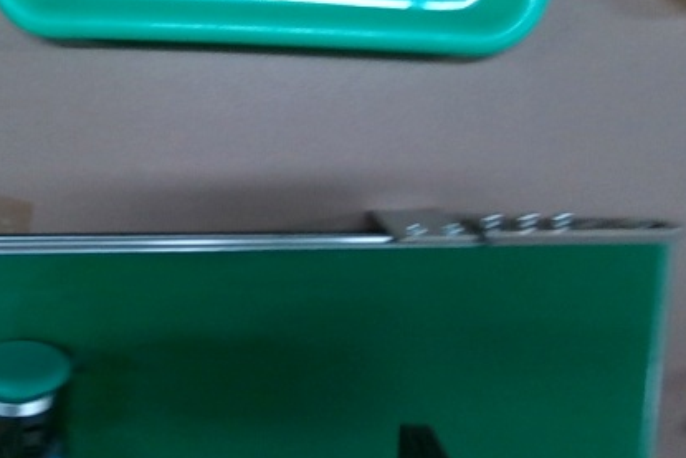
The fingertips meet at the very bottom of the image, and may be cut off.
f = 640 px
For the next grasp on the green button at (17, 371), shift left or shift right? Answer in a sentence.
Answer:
Horizontally, the green button at (17, 371) is offset from the gripper to the left.
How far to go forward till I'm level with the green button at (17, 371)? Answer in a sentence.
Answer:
The green button at (17, 371) lies ahead of the gripper tips, along the gripper axis, by 9.9 cm.
